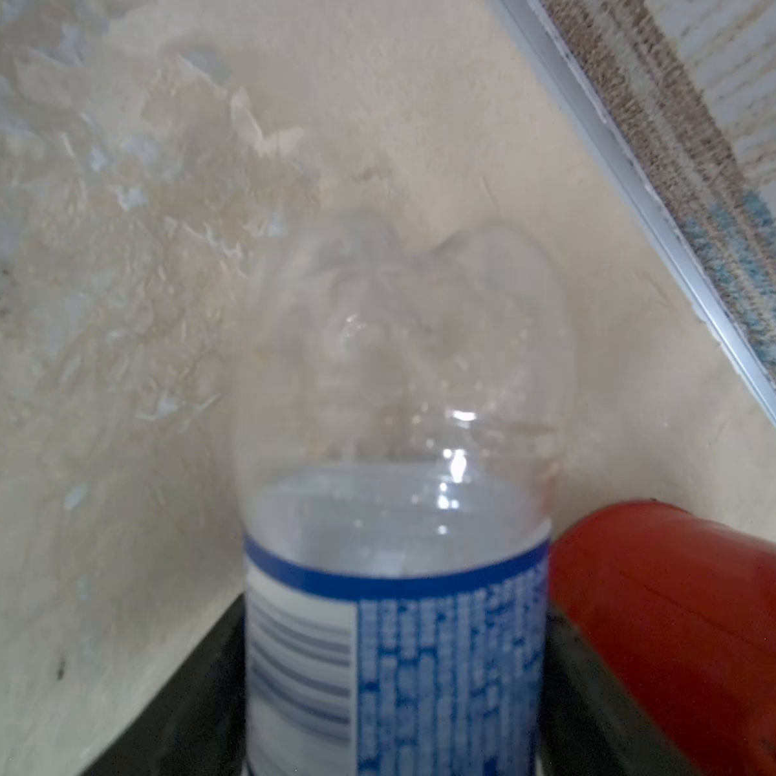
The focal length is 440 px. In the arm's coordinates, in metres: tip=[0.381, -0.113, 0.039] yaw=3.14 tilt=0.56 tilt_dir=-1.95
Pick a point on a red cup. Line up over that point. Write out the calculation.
Red cup: pixel (722, 639)
Going straight down, the gripper lands at: (370, 591)
Offset right in the picture ≈ 0.058 m
Offset up in the picture ≈ 0.004 m
Picture right, in the arm's axes = (cos(yaw), sin(yaw)) = (cos(3.14), sin(3.14)) = (-1.000, 0.002)
Picture up, in the arm's axes = (-sin(yaw), cos(yaw)) = (-0.002, -1.000)
Move = offset right × picture right + offset up × picture up = 0.058 × (-1.000, 0.002) + 0.004 × (-0.002, -1.000) = (-0.058, -0.004) m
New position = tip + move = (0.381, -0.113) + (-0.058, -0.004) = (0.323, -0.117) m
Distance to move = √((-0.058)² + (-0.004)²) = 0.058 m
Already lined up (within 0.02 m)? 0.058 ≥ 0.02, so no
